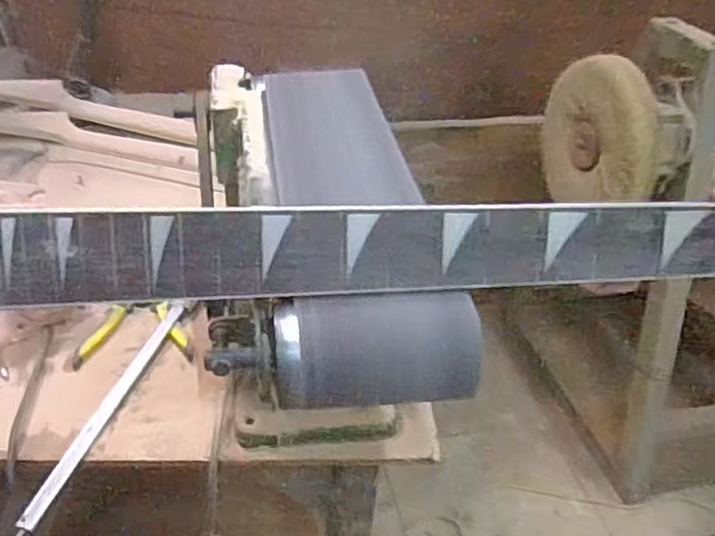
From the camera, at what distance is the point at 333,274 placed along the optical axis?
36.8 cm

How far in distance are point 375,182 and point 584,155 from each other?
71.9 cm

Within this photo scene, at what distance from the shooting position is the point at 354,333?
36.1 cm

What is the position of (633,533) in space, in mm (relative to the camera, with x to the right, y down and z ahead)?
(535, 530, 1350)

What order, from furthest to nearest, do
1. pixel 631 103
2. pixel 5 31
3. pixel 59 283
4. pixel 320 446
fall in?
pixel 5 31
pixel 631 103
pixel 320 446
pixel 59 283

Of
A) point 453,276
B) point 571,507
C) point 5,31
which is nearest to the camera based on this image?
point 453,276

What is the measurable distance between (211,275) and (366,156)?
0.629ft

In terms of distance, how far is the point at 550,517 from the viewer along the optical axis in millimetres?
1361

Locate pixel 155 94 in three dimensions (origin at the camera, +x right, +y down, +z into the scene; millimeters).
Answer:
(-393, -334, 1207)

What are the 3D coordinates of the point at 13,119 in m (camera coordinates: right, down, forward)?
(-0.632, -0.272, 1.115)

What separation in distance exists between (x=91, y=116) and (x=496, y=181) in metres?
0.756

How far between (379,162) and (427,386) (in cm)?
19.7

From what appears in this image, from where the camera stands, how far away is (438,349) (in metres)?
0.368

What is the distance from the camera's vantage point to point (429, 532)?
1.292 metres

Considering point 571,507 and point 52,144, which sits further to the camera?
point 571,507

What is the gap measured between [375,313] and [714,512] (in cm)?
126.5

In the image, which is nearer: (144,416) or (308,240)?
(308,240)

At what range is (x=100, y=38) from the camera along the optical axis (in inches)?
44.41

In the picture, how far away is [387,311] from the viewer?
0.367m

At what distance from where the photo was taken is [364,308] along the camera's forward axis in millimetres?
367

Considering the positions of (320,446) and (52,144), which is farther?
(52,144)

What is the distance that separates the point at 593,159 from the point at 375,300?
2.676 feet

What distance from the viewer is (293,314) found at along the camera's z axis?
35.8cm
